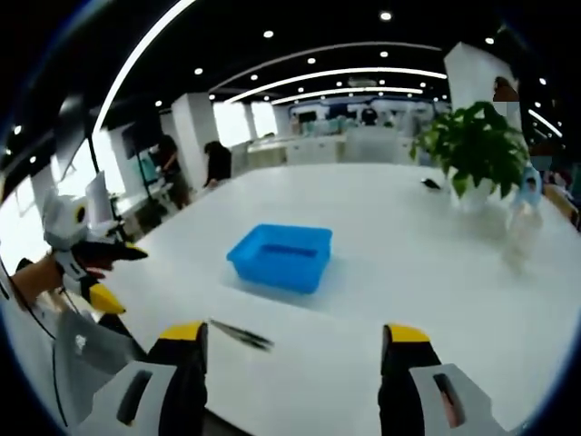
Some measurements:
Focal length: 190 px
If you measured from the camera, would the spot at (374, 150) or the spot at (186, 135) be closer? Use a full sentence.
Of the spot at (374, 150) and the spot at (186, 135), the one in front from the camera's view is the spot at (374, 150).
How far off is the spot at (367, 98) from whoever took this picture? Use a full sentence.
Seen from the camera, the spot at (367, 98) lies at a depth of 4.0 m.
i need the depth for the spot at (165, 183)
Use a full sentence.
The spot at (165, 183) is at a depth of 1.9 m.
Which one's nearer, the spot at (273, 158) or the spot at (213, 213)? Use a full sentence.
From the camera's viewpoint, the closer of the spot at (273, 158) and the spot at (213, 213) is the spot at (213, 213).
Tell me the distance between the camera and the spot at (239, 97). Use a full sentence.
From the lens, the spot at (239, 97) is about 4.1 m away.
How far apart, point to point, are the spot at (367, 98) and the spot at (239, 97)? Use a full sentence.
The spot at (367, 98) and the spot at (239, 97) sit about 3.4 m from each other.
